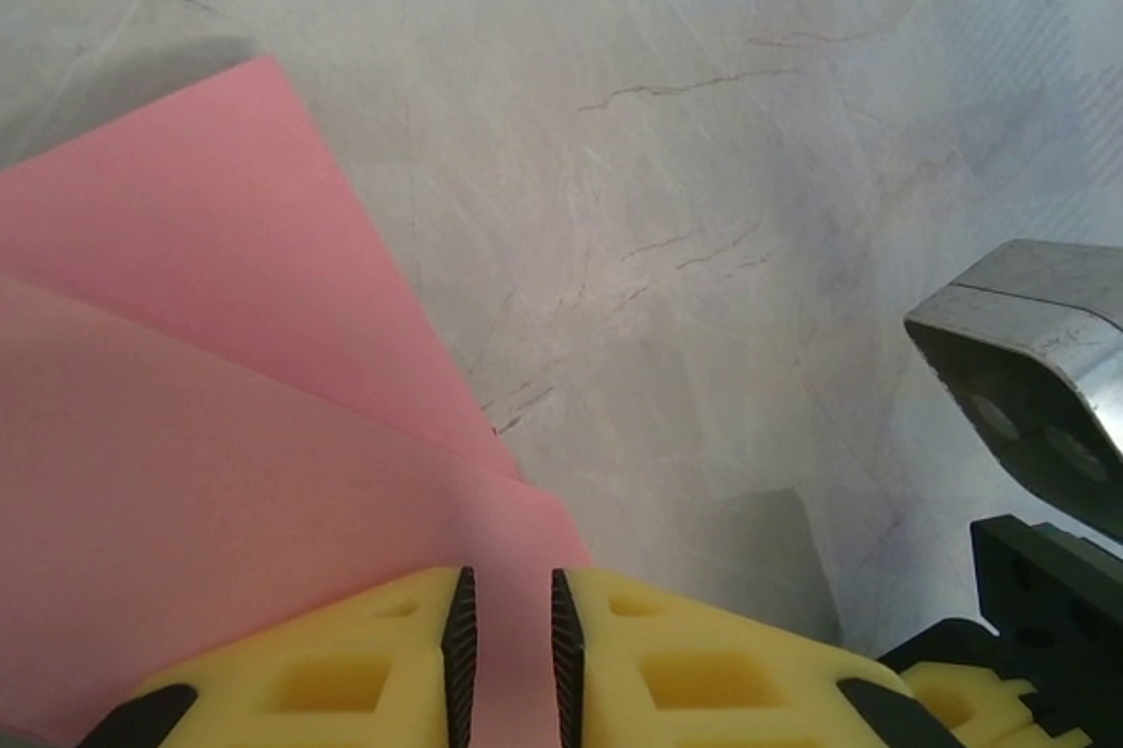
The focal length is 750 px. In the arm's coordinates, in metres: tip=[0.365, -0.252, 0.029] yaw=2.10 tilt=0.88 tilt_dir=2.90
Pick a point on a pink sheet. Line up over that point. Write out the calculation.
Pink sheet: pixel (158, 436)
Going straight down, the gripper lands at: (481, 597)
Offset right in the image ~ -0.041 m
Offset up in the image ~ 0.021 m
Image right, in the arm's axes = (cos(yaw), sin(yaw)) = (cos(2.10), sin(2.10)) = (-0.505, 0.863)
Image up, in the arm's axes = (-sin(yaw), cos(yaw)) = (-0.863, -0.505)
Move = offset right * image right + offset up * image up = -0.041 * (-0.505, 0.863) + 0.021 * (-0.863, -0.505) = (0.003, -0.046) m
Target = tip + move = (0.365, -0.252) + (0.003, -0.046) = (0.368, -0.298) m
Length of the move = sqrt(0.003**2 + (-0.046)**2) = 0.046 m
Lined up already (within 0.02 m)? 0.046 >= 0.02, so no
